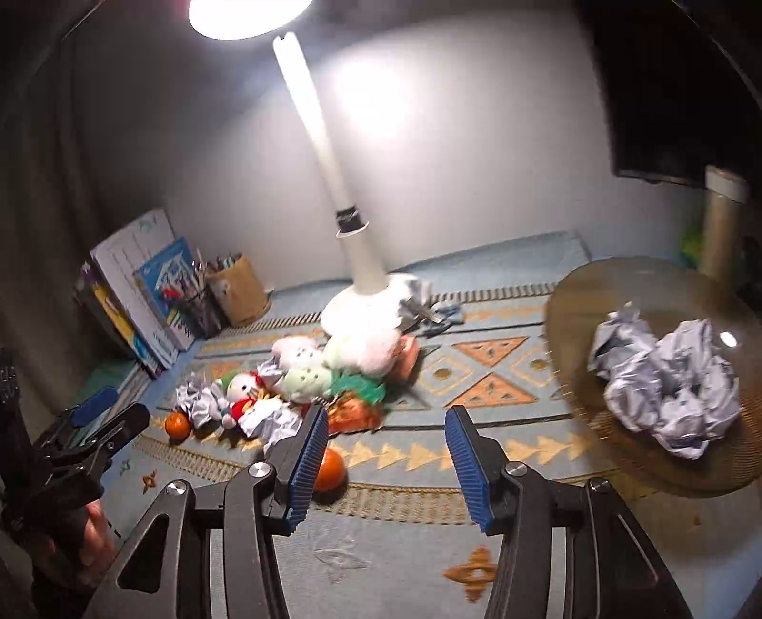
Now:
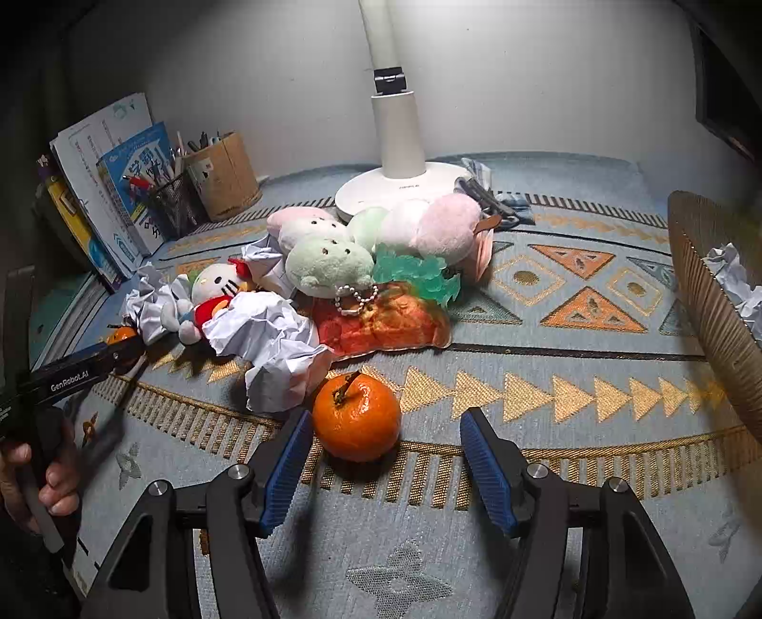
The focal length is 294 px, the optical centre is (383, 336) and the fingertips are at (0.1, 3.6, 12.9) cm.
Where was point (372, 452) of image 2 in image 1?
[326, 485]
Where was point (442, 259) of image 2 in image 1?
[372, 376]
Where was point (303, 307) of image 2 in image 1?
[295, 407]
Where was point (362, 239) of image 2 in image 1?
[332, 359]
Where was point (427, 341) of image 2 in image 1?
[366, 426]
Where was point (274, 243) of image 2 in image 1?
[277, 363]
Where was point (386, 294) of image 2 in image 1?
[342, 398]
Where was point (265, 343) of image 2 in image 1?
[273, 430]
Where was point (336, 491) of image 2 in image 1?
[312, 508]
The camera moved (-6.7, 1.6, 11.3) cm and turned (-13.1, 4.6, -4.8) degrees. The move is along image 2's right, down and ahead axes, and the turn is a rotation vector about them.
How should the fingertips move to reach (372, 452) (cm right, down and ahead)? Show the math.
Same point in image 1: (326, 485)
Lens distortion: too large to triangulate
Estimated depth ≈ 11.7 cm
Right of the camera ≈ -0.5 cm
Down from the camera ≈ 4.9 cm
From the fingertips = (right, down, depth) − fingertips = (-0.5, 4.9, 11.7) − (0.1, 3.6, 12.9) = (-0.6, 1.3, -1.2) cm
Between the fingers? yes
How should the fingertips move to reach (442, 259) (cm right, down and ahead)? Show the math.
Same point in image 1: (372, 376)
Lens distortion: small
With the camera's turn undone = (372, 376) rotated by (13.1, -4.6, 4.8) degrees = (348, 306)
Parallax in x = 348 − 442 = -94 px
Pixels from centre = 348 − 383 = -35 px
Depth = (focal length × move right − pixels from centre × move ahead) / parallax = (294 × (-6.7) − (-35) × 11.3) / (-94) = (-1969.8 − (-395.5)) / (-94) = -1574.3 / (-94) = 16.7 cm
Right of the camera ≈ 3.5 cm
Down from the camera ≈ -4.6 cm
From the fingertips = (right, down, depth) − fingertips = (3.5, -4.6, 16.7) − (0.1, 3.6, 12.9) = (3.4, -8.2, 3.8) cm
Between the fingers? no
